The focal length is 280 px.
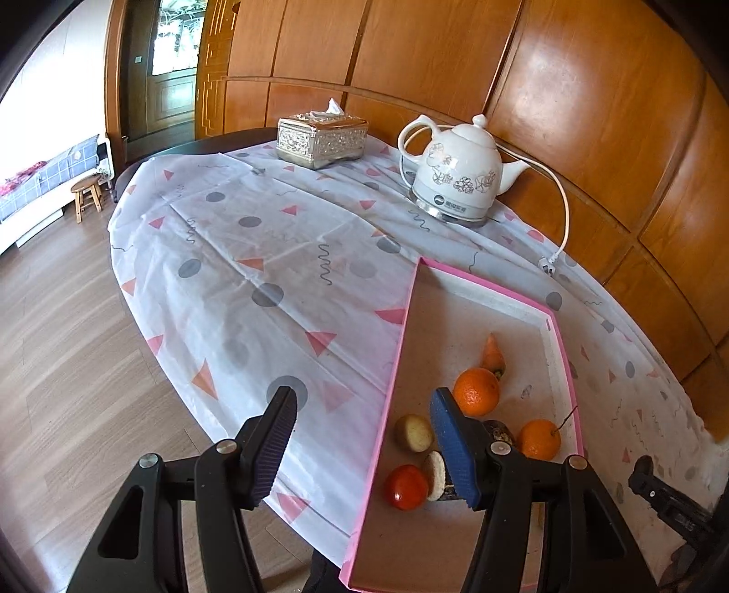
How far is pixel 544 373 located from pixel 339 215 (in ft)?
1.076

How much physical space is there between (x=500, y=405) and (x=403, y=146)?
1.468ft

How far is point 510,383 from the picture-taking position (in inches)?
9.51

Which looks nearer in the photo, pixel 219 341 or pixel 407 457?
pixel 407 457

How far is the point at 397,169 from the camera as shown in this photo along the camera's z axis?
0.550m

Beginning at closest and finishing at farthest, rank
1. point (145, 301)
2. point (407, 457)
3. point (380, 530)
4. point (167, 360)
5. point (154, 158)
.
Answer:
point (380, 530) → point (407, 457) → point (167, 360) → point (145, 301) → point (154, 158)

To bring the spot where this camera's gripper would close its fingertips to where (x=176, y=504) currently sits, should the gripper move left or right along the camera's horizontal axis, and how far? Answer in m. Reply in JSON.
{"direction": "left", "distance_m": 0.056}

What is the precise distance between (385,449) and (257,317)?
0.153 metres

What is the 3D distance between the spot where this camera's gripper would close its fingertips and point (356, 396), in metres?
0.081

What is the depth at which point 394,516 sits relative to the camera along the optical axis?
15.0 centimetres

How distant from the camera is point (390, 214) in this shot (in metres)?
0.408

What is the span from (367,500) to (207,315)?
200 millimetres

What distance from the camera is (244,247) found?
295 mm

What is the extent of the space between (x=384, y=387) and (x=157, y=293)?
25.0 cm

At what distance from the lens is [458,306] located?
0.296 meters

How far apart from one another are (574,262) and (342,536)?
584 mm

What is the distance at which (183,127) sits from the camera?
243.6cm

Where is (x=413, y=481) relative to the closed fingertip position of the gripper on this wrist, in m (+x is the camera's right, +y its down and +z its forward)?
(0.031, 0.065, 0.017)

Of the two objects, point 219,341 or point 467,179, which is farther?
point 467,179

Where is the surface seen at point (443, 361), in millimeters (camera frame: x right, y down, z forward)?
(73, 40, 243)

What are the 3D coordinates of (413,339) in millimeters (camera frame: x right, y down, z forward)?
(47, 20, 253)

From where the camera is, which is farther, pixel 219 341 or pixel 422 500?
pixel 219 341

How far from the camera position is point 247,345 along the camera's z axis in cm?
21.6

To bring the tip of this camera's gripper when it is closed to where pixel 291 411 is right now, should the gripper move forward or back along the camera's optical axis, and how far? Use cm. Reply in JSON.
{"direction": "back", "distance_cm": 2.2}

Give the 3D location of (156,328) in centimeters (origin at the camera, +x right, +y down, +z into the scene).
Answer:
(-20.3, 1.1, 22.3)

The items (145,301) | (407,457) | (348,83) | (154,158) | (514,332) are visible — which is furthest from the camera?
(348,83)

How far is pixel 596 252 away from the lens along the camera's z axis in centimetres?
40.9
